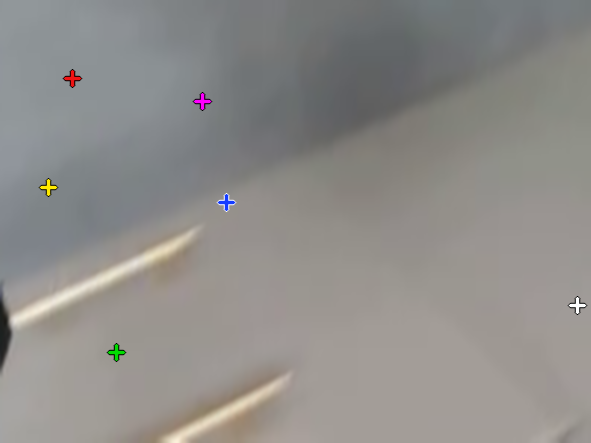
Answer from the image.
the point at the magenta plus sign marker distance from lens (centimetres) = 94
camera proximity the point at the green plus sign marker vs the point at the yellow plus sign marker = point at the green plus sign marker
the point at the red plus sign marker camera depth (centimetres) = 90
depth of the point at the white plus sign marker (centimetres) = 56
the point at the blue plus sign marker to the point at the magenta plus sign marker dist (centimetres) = 14
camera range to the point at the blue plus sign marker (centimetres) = 84
